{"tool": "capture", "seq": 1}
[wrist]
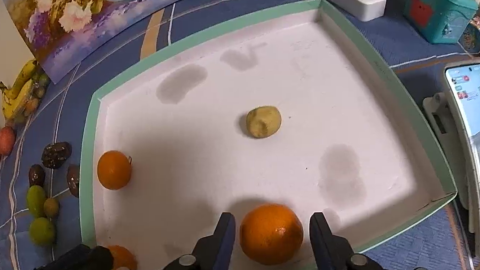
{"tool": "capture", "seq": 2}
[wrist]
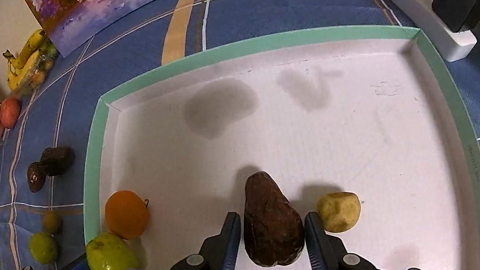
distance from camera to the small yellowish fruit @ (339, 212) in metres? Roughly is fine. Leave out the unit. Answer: 0.11
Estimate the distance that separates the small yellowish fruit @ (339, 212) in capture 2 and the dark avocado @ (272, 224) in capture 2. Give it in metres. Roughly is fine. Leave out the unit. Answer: 0.04
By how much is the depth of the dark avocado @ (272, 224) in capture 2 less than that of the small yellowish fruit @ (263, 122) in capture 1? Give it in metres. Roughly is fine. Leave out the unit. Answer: 0.04
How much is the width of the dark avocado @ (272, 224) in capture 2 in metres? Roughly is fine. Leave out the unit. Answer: 0.03
